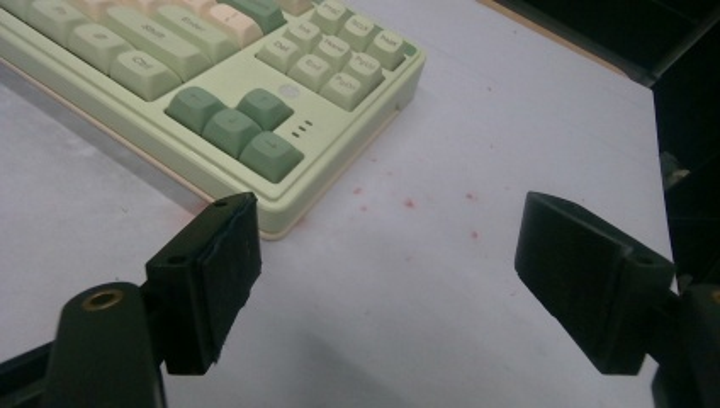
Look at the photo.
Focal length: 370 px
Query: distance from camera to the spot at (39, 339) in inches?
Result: 4.3 inches
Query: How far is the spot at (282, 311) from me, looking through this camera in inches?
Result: 5.4 inches
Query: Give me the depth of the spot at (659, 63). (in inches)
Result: 53.1 inches
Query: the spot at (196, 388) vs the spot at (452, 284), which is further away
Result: the spot at (452, 284)
